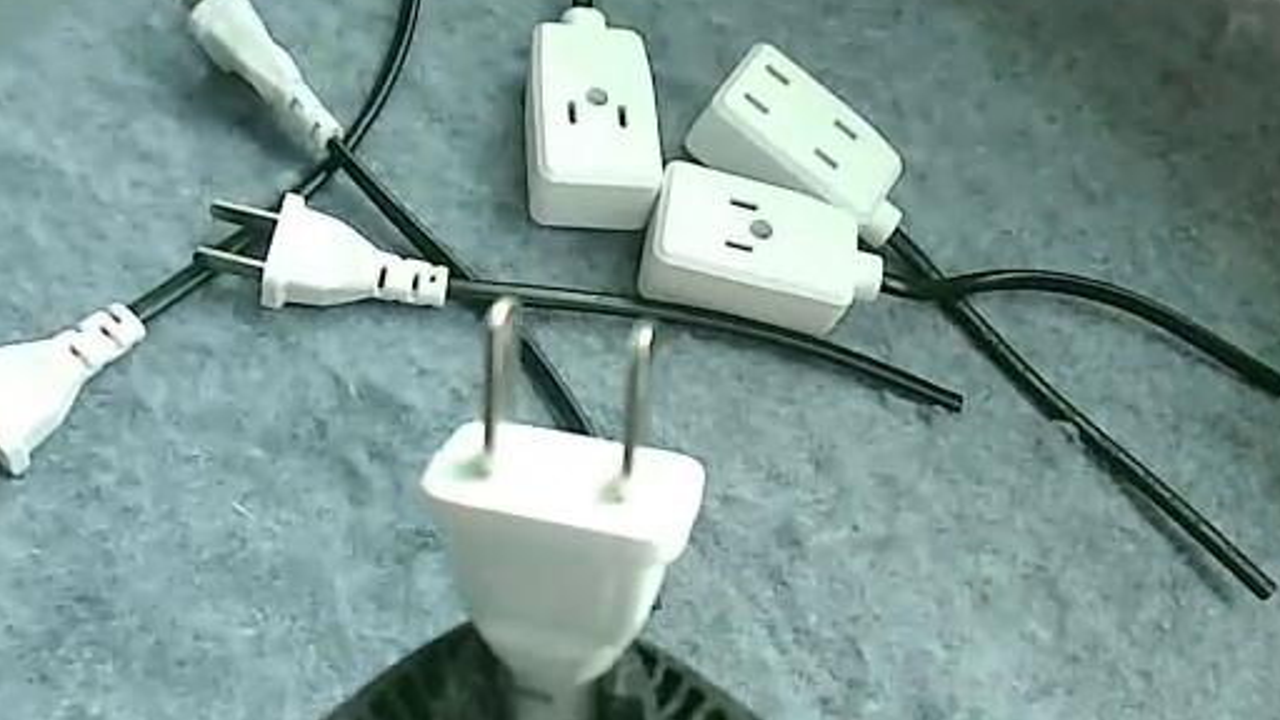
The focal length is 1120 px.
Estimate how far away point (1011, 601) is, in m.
0.261
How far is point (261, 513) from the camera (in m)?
0.227
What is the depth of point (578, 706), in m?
0.113
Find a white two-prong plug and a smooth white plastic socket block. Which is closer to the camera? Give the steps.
White two-prong plug: pixel (568, 526), depth ≈ 9.6 cm
Smooth white plastic socket block: pixel (738, 246), depth ≈ 25.8 cm
Comparison: 9.6 < 25.8
Closer: white two-prong plug
